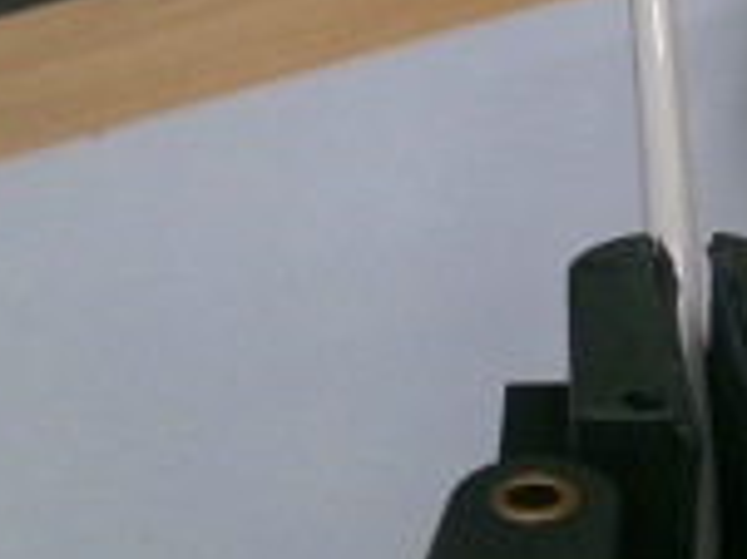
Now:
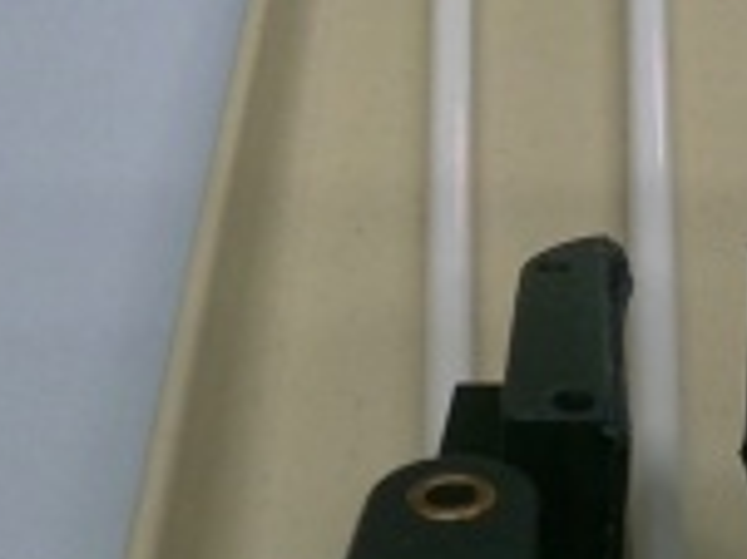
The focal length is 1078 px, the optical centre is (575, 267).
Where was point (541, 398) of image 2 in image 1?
on the gripper
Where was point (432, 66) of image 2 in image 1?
out of view
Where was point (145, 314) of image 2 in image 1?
out of view
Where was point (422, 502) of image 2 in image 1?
on the gripper
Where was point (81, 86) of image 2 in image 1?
out of view
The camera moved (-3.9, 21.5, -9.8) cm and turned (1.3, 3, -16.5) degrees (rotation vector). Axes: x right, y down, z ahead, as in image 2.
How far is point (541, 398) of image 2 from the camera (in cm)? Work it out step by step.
Match in image 1: it moves with the camera, so can't triangulate
Depth by eye ≈ 7.4 cm
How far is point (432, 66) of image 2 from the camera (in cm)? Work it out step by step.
Match in image 1: out of view, so can't triangulate
Depth by eye ≈ 16.5 cm
